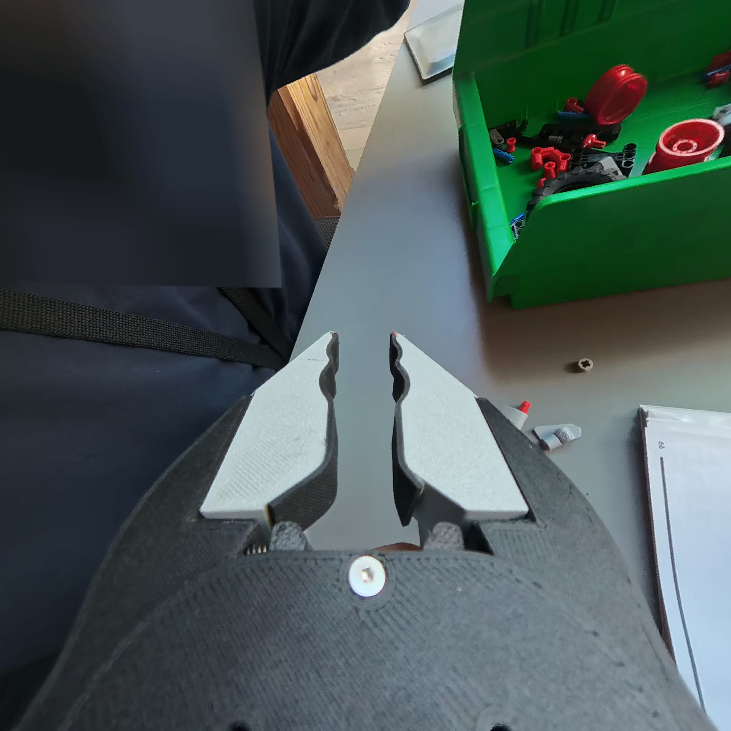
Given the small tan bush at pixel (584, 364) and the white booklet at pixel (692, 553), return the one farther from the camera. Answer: The small tan bush
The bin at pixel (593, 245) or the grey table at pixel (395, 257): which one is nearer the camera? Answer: The bin
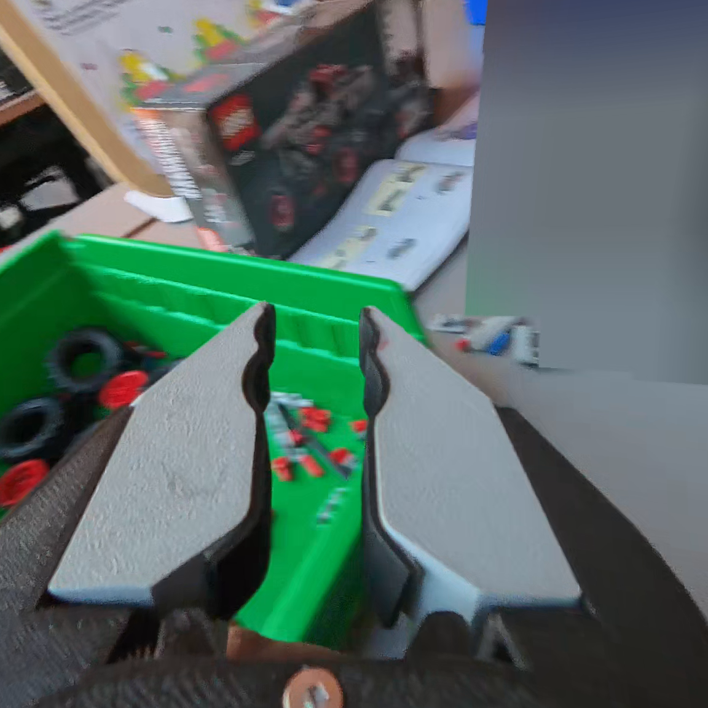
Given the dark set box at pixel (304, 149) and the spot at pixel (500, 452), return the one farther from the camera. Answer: The dark set box at pixel (304, 149)
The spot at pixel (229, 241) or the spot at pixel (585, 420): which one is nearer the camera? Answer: The spot at pixel (585, 420)
